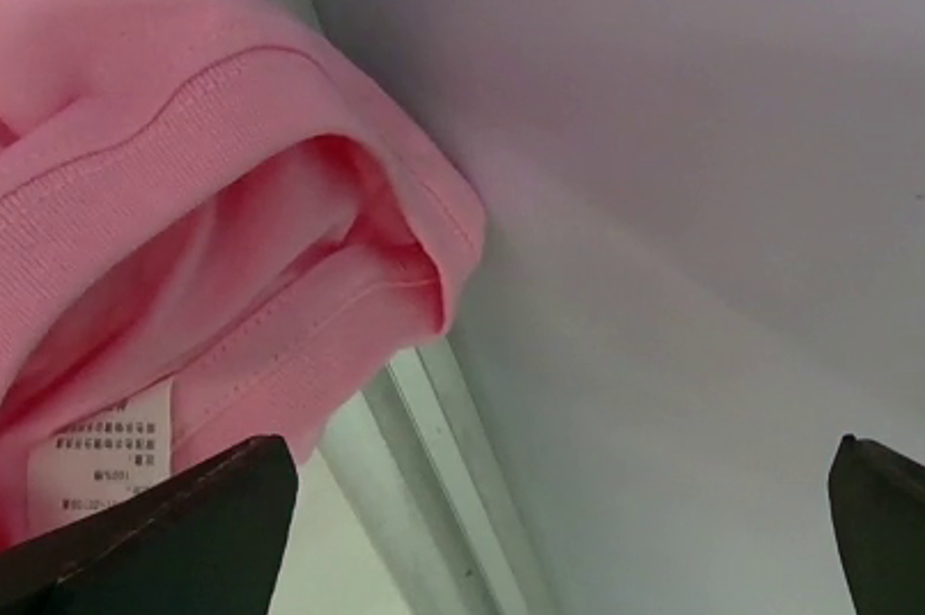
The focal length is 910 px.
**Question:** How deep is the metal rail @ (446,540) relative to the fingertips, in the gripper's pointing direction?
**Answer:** Approximately 5.4 cm.

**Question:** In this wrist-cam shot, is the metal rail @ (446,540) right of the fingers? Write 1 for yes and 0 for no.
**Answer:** 0

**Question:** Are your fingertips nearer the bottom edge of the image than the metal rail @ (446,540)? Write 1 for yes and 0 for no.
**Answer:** 0.

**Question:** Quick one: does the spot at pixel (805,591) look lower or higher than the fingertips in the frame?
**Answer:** Lower.

